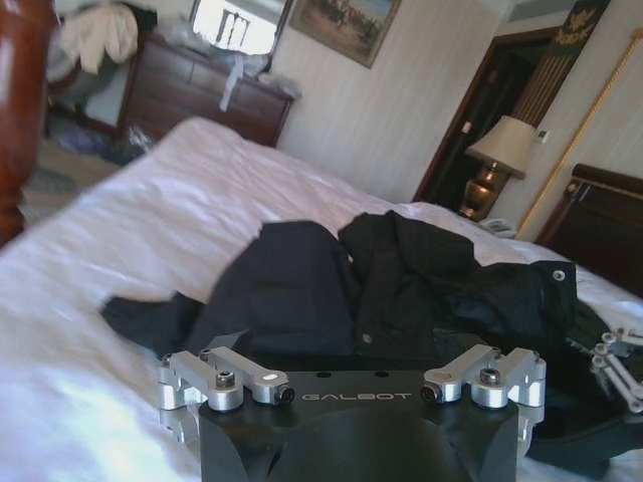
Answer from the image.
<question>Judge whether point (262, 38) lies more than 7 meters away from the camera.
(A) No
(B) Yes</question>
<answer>A</answer>
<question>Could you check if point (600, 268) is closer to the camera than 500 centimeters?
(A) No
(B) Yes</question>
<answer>B</answer>
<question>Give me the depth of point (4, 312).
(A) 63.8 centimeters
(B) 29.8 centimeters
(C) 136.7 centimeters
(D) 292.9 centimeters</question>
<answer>B</answer>
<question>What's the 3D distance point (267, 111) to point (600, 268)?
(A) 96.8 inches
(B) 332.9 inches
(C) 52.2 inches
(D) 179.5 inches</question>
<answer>A</answer>
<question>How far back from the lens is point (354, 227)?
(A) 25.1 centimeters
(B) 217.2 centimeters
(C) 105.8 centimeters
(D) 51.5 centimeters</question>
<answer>D</answer>
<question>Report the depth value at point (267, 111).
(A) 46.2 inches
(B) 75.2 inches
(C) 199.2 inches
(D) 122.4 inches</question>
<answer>D</answer>
